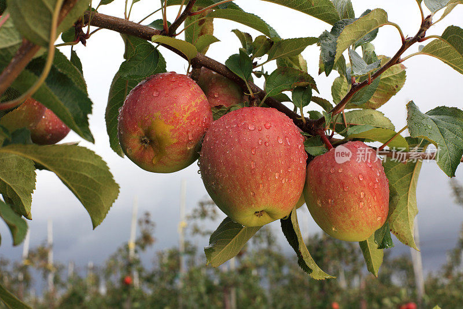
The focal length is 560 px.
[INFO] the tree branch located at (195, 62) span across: 1.0 cm.
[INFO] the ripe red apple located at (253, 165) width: 7.5 cm.
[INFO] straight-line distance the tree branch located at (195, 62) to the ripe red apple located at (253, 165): 9.9 cm.
